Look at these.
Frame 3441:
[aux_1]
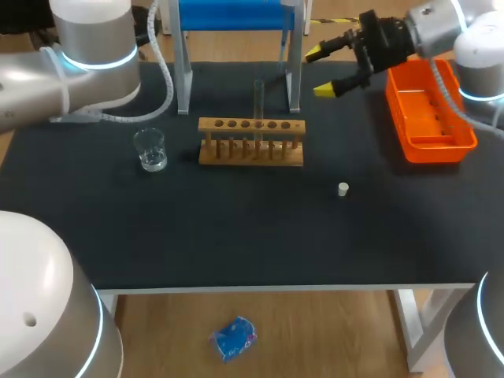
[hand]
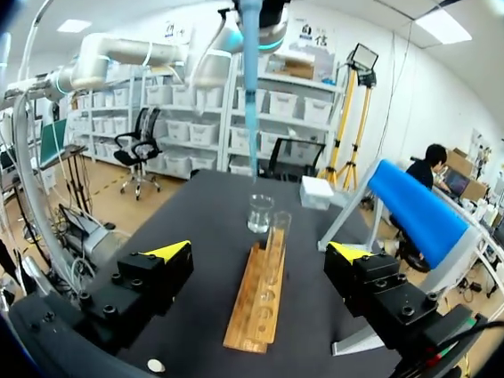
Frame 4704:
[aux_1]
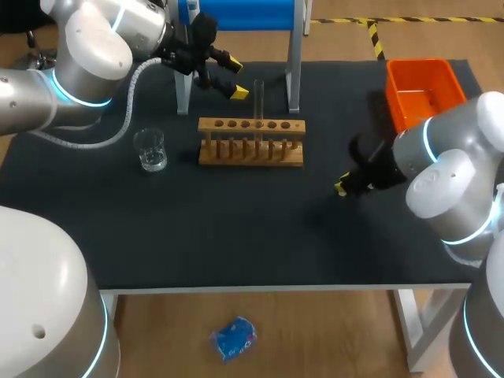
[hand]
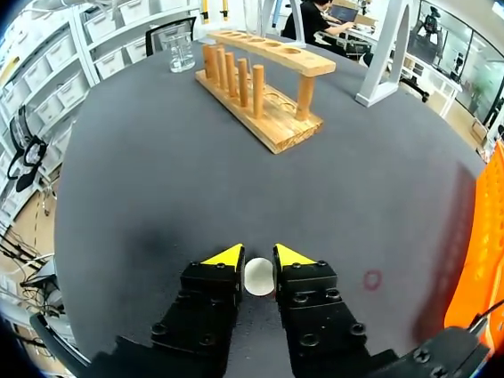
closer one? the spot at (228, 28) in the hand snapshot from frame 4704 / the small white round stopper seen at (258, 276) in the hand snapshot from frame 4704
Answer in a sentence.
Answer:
Between the spot at (228, 28) in the hand snapshot from frame 4704 and the small white round stopper seen at (258, 276) in the hand snapshot from frame 4704, the one more in the foreground is the small white round stopper seen at (258, 276) in the hand snapshot from frame 4704.
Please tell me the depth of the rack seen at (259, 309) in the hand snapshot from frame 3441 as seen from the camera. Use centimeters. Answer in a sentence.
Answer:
From where the picture was taken, the rack seen at (259, 309) in the hand snapshot from frame 3441 is about 22.0 cm away.
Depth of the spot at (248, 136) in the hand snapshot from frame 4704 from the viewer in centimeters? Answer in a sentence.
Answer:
From the lens, the spot at (248, 136) in the hand snapshot from frame 4704 is about 19.9 cm away.
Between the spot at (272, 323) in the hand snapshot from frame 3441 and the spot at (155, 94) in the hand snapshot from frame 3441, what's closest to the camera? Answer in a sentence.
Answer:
Of the spot at (272, 323) in the hand snapshot from frame 3441 and the spot at (155, 94) in the hand snapshot from frame 3441, the camera is closer to the spot at (272, 323) in the hand snapshot from frame 3441.
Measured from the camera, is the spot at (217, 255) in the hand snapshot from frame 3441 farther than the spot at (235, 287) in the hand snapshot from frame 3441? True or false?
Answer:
True.
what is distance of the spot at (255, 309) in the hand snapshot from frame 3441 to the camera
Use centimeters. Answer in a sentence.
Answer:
The image puts the spot at (255, 309) in the hand snapshot from frame 3441 at a depth of 21.9 cm.
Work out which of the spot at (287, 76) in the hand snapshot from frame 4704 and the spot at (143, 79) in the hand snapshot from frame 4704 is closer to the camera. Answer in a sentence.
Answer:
Weighing the spot at (287, 76) in the hand snapshot from frame 4704 against the spot at (143, 79) in the hand snapshot from frame 4704 for camera distance, the nearer is the spot at (287, 76) in the hand snapshot from frame 4704.
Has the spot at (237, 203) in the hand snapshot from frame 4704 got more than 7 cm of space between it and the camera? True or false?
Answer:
True.
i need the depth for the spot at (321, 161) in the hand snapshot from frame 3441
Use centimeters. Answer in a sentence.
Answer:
The estimated depth of the spot at (321, 161) in the hand snapshot from frame 3441 from the camera is 205.8 cm.
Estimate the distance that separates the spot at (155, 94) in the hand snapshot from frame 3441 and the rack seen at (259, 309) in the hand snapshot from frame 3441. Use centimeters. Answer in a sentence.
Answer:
Going straight from the spot at (155, 94) in the hand snapshot from frame 3441 to the rack seen at (259, 309) in the hand snapshot from frame 3441 covers 232.2 cm.
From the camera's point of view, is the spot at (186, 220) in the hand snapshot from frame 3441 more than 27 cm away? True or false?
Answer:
True.
